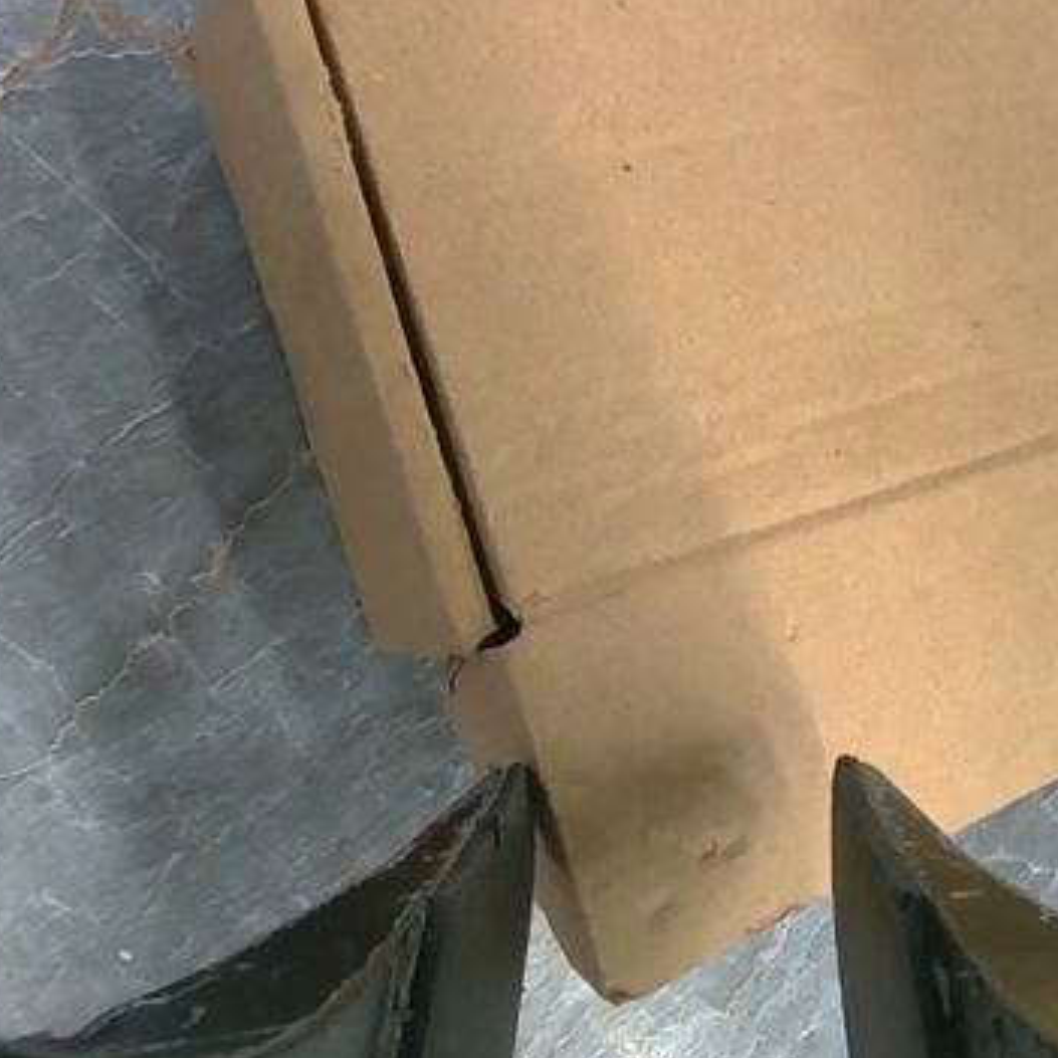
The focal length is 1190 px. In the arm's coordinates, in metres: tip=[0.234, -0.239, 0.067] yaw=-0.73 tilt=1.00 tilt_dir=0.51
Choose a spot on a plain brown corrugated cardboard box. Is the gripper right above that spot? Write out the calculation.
Plain brown corrugated cardboard box: pixel (815, 324)
Going straight down, the gripper lands at: (664, 797)
Offset right in the image ≈ 0.023 m
Offset up in the image ≈ 0.065 m
Image right, in the arm's axes = (cos(yaw), sin(yaw)) = (cos(-0.73), sin(-0.73)) = (0.745, -0.667)
Image up, in the arm's axes = (-sin(yaw), cos(yaw)) = (0.667, 0.745)
Move = offset right × image right + offset up × image up = 0.023 × (0.745, -0.667) + 0.065 × (0.667, 0.745) = (0.060, 0.033) m
Target = tip + move = (0.234, -0.239) + (0.060, 0.033) = (0.294, -0.206) m
Distance to move = √(0.060² + 0.033²) = 0.068 m
Lined up (within 0.02 m)? 0.068 ≥ 0.02, so no
